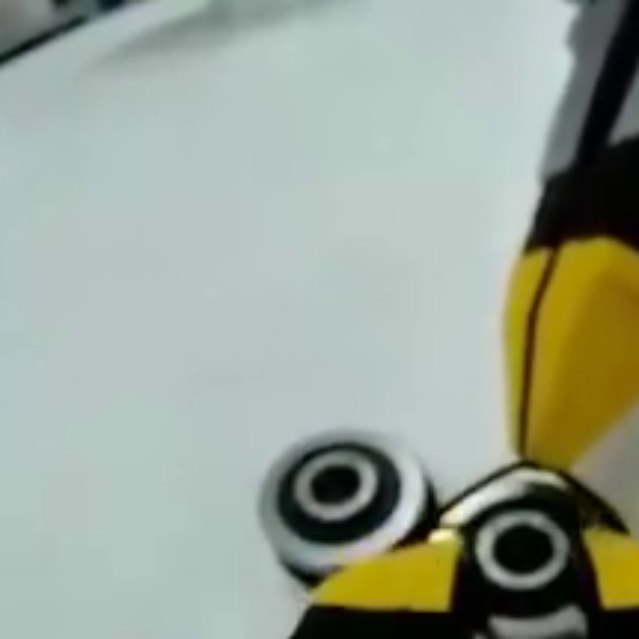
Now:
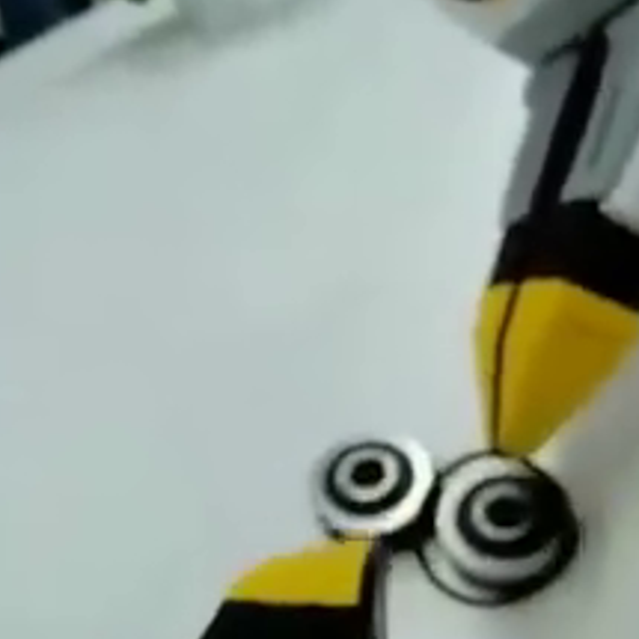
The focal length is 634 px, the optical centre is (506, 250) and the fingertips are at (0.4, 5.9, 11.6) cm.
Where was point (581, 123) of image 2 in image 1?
[635, 53]
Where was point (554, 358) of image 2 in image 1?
[597, 337]
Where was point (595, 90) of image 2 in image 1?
out of view
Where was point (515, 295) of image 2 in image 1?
[552, 262]
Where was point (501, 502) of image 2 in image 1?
[522, 531]
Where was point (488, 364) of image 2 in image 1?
[518, 348]
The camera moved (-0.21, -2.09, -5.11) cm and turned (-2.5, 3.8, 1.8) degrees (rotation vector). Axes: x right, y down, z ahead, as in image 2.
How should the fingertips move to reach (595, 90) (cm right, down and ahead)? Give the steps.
In image 1: out of view, so can't triangulate
Estimated depth: about 19.1 cm
Right of the camera: about 2.8 cm
Down from the camera: about -5.0 cm
From the fingertips = (right, down, depth) - fingertips = (2.8, -5.0, 19.1) - (0.4, 5.9, 11.6) = (2.4, -10.9, 7.5) cm
If I closed now, would that point be between the fingertips? no
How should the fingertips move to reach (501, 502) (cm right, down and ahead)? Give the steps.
In image 1: (522, 531)
Lens distortion: too large to triangulate
Estimated depth: about 18.7 cm
Right of the camera: about -0.2 cm
Down from the camera: about 7.9 cm
From the fingertips = (right, down, depth) - fingertips = (-0.2, 7.9, 18.7) - (0.4, 5.9, 11.6) = (-0.6, 2.0, 7.1) cm
If I closed now, would that point be between the fingertips? no
